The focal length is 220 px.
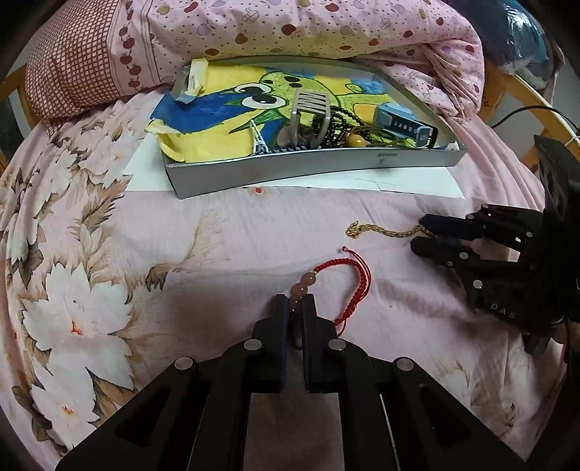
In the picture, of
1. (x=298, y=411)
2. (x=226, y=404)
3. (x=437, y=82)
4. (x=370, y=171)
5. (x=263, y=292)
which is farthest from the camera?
(x=437, y=82)

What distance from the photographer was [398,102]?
29.6cm

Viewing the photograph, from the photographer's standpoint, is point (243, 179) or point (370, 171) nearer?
point (243, 179)

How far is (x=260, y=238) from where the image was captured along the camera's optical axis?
5.76 inches

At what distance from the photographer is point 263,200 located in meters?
0.163

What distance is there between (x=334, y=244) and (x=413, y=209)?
93mm

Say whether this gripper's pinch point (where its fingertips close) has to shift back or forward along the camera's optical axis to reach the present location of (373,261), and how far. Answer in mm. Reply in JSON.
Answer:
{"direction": "forward", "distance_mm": 19}

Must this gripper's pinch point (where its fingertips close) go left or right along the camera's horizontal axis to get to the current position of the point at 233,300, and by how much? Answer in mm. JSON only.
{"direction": "left", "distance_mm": 33}

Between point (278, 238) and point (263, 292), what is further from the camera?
point (278, 238)

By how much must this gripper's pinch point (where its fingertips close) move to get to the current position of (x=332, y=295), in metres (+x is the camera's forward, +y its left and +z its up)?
(0.003, -0.026, 0.003)

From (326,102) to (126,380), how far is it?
0.804 ft

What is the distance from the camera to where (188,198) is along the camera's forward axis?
156 millimetres

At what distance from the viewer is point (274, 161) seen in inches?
6.02

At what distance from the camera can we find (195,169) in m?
0.135

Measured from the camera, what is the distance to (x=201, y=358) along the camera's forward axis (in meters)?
0.102

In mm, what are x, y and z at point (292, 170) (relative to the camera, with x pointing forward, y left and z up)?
(168, -1, 58)

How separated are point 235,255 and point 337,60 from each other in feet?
1.228

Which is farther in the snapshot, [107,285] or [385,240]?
[385,240]

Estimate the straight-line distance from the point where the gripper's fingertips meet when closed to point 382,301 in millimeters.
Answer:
61

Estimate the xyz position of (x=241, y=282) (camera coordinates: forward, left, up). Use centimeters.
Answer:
(12.9, 2.9, -2.2)

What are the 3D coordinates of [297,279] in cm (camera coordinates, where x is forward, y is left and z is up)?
(13.6, -0.4, -2.1)

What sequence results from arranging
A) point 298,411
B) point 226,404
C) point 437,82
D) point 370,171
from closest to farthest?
1. point 226,404
2. point 298,411
3. point 370,171
4. point 437,82

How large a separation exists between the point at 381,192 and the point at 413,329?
0.394 feet

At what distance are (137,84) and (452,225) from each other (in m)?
0.433

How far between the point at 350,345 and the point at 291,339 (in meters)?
0.043

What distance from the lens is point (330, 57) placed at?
0.272 metres

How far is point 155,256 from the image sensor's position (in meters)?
0.128
